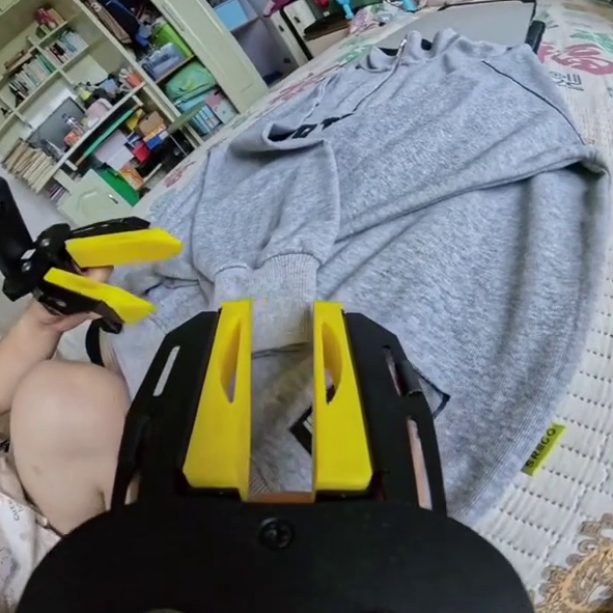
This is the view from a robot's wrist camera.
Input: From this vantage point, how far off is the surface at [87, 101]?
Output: Somewhere near 2530 mm.
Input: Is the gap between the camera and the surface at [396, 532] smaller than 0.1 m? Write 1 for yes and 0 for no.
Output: 1
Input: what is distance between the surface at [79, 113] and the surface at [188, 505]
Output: approx 4379 mm
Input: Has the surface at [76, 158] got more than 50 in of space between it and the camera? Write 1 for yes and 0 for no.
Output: 1
